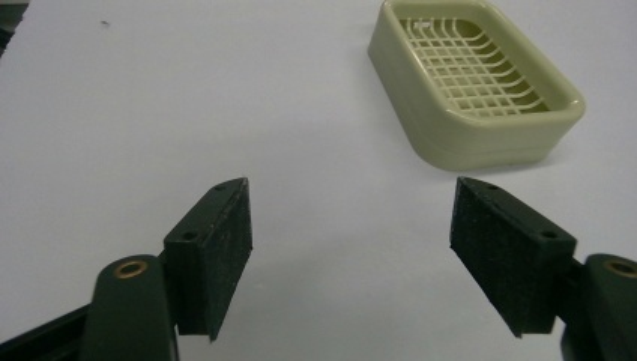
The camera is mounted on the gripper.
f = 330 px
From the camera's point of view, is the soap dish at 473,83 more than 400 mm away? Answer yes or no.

No

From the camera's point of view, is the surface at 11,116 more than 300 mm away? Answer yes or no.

No

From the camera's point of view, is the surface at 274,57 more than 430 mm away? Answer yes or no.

No

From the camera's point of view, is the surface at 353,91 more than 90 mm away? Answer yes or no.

Yes

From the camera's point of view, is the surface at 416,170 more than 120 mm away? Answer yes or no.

Yes

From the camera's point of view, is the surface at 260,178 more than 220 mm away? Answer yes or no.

No

